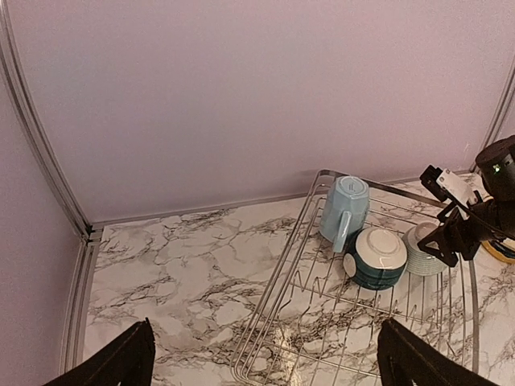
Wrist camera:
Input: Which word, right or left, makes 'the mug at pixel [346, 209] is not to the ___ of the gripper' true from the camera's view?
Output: Left.
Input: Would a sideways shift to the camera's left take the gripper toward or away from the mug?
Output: Away from.
